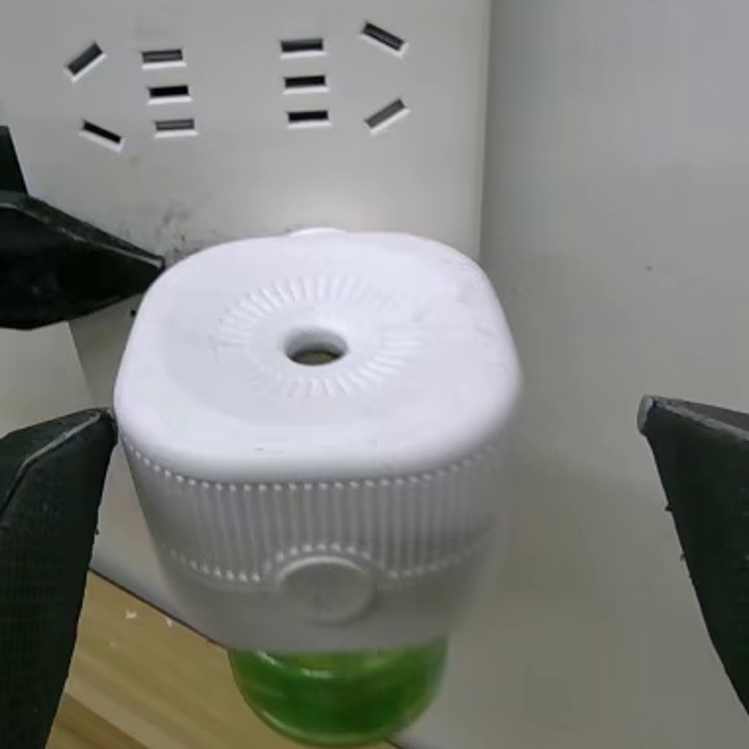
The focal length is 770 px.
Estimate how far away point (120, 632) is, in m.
0.38
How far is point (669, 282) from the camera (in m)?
0.16
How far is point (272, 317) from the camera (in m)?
0.11
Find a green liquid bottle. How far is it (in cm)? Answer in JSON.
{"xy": [350, 698], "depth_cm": 12.5}
